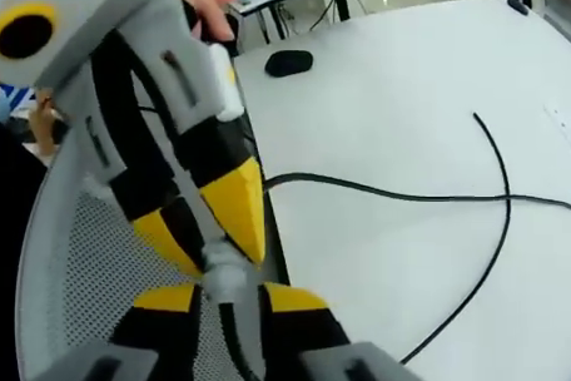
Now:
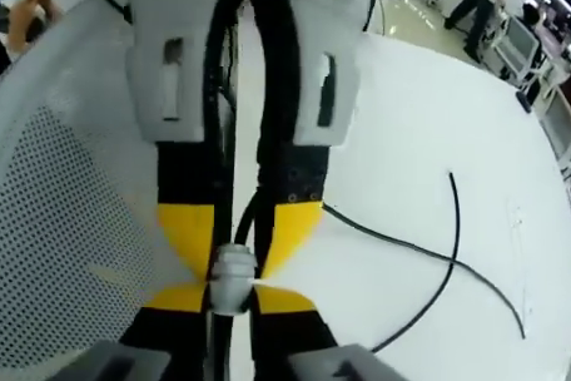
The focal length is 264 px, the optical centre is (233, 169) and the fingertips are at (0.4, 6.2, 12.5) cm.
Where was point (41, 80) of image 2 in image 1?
[76, 174]
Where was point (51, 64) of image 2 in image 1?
[80, 159]
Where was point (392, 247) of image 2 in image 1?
[440, 205]
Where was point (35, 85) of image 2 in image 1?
[72, 179]
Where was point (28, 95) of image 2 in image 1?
[69, 189]
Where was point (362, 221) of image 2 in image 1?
[402, 190]
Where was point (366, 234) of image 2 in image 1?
[410, 201]
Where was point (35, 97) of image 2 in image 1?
[75, 188]
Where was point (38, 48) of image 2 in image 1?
[64, 151]
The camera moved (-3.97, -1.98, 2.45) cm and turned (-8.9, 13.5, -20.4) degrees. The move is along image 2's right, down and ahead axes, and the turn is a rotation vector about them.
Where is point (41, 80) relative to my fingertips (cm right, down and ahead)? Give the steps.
Match in image 1: (76, 174)
Lens distortion: too large to triangulate
Depth by eye ~ 14.2 cm
Right of the camera ~ -13.5 cm
Down from the camera ~ -6.2 cm
From the fingertips = (right, down, depth) - fingertips = (-13.5, -6.2, 14.2) - (0.4, 6.2, 12.5) = (-13.9, -12.4, 1.7) cm
Is that point where the fingertips would close? no
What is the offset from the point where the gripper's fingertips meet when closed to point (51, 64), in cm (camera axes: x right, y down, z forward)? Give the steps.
Match in image 1: (80, 159)
Lens distortion: too large to triangulate
Depth by eye ~ 14.8 cm
Right of the camera ~ -13.3 cm
Down from the camera ~ -7.6 cm
From the fingertips = (right, down, depth) - fingertips = (-13.3, -7.6, 14.8) - (0.4, 6.2, 12.5) = (-13.7, -13.8, 2.3) cm
Is that point where the fingertips would close? no
